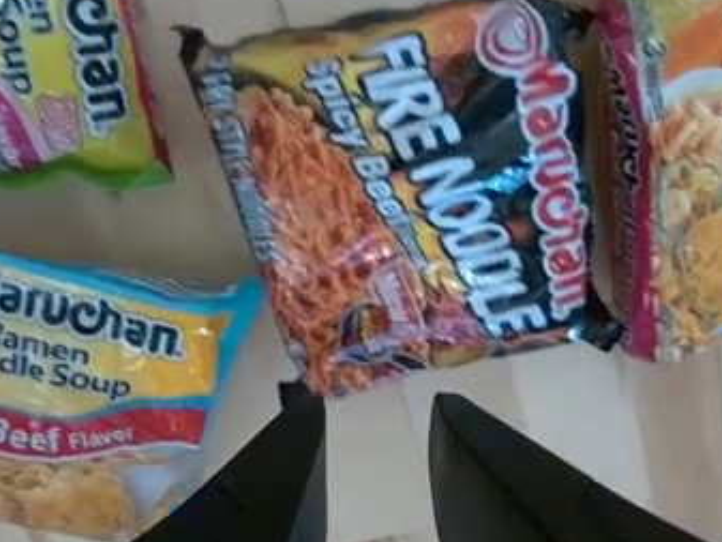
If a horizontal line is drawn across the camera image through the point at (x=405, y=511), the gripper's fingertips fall above it.
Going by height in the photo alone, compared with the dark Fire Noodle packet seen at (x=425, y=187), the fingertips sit lower.
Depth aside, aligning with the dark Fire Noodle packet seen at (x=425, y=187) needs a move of 1.9 centimeters to the right and 1.8 centimeters up.
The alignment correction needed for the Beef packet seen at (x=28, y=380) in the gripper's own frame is 11.1 centimeters to the left and 5.2 centimeters down.
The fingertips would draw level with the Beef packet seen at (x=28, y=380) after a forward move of 12.0 centimeters.
